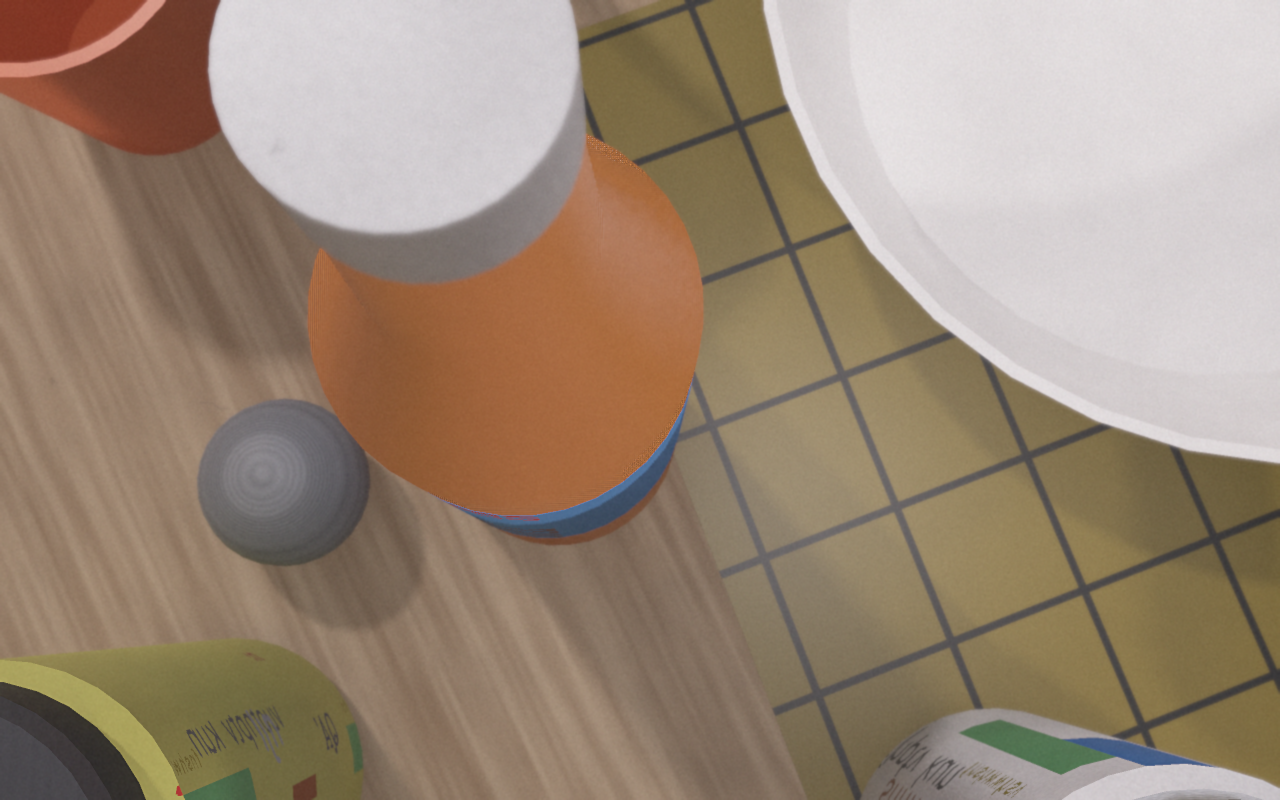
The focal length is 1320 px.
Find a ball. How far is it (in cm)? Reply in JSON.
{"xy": [283, 482], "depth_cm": 29.4}
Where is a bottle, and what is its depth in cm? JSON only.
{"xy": [471, 251], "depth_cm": 11.4}
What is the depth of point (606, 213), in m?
0.16
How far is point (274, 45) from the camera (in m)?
0.11
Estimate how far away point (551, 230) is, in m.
0.13
